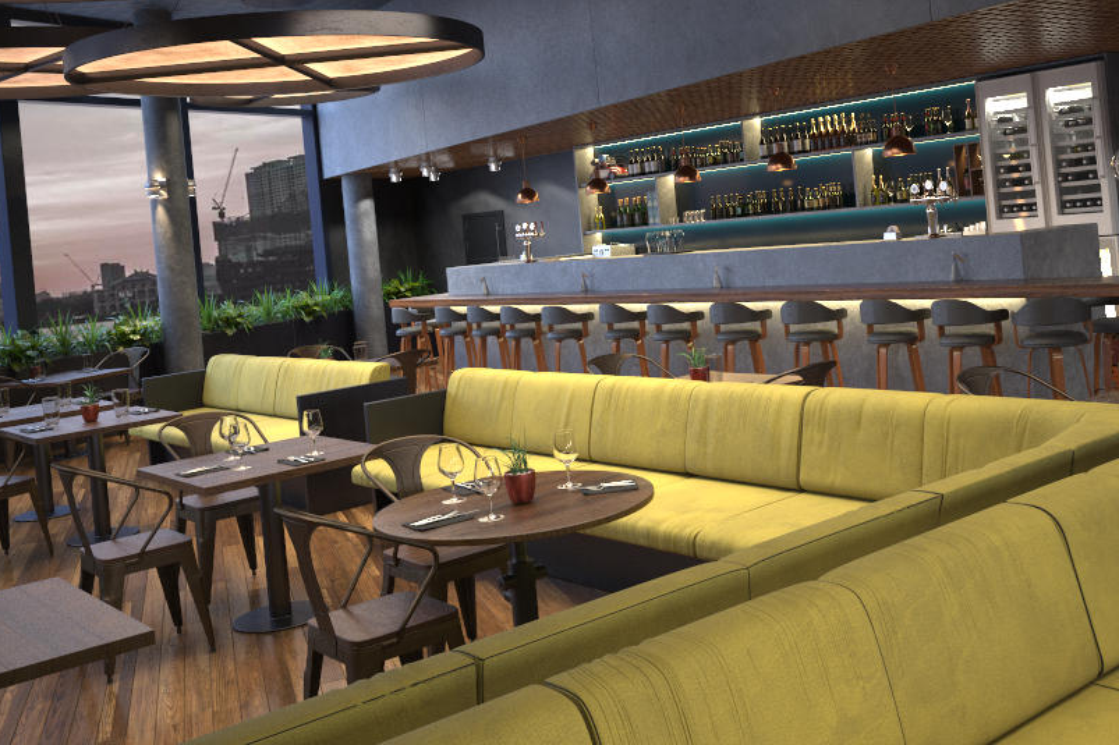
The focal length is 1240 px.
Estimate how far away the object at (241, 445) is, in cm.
569.7
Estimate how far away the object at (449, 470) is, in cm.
456.3
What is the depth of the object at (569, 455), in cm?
463.1
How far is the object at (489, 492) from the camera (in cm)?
422.4
